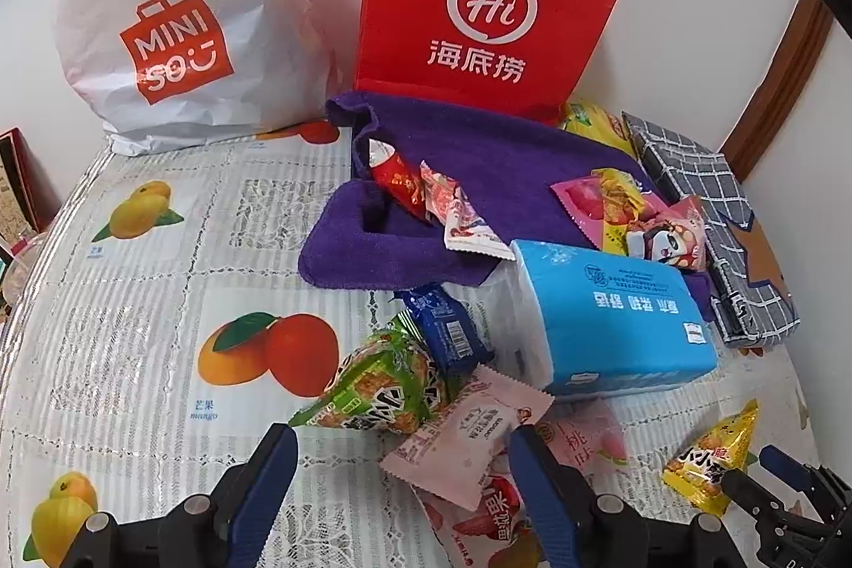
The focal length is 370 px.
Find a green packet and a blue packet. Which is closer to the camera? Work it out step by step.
Green packet: pixel (379, 389), depth ≈ 15.6 cm
Blue packet: pixel (443, 326), depth ≈ 20.0 cm
Comparison: 15.6 < 20.0
Answer: green packet
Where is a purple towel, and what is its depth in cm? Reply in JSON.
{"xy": [501, 168], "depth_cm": 32.8}
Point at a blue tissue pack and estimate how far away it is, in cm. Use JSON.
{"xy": [609, 315], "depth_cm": 18.2}
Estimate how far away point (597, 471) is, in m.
0.181
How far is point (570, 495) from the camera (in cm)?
7.7
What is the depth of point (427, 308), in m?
0.201
